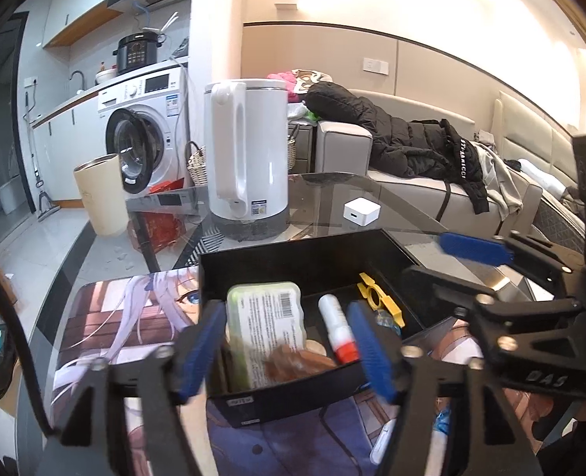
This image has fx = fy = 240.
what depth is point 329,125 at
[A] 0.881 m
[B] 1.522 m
[A]

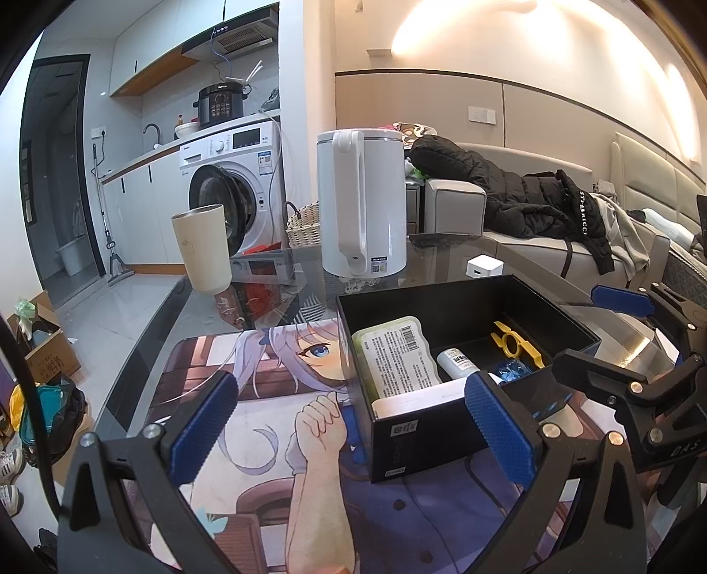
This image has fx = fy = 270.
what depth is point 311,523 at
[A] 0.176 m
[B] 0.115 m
[B]

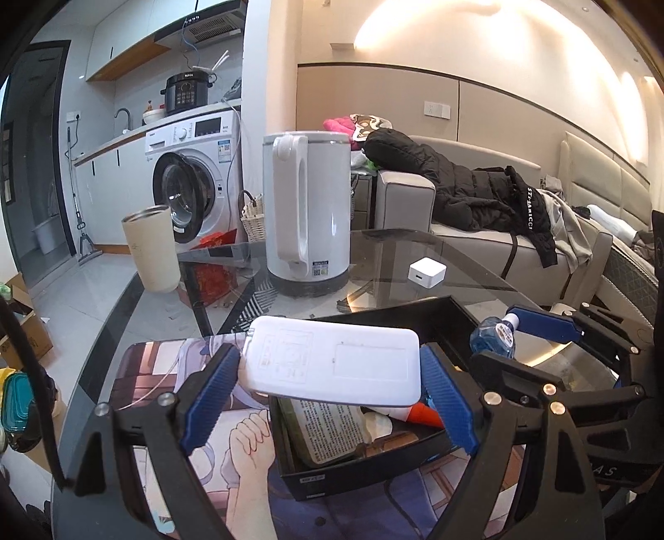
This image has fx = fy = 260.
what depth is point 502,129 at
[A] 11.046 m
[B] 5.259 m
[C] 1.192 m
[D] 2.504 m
[C]

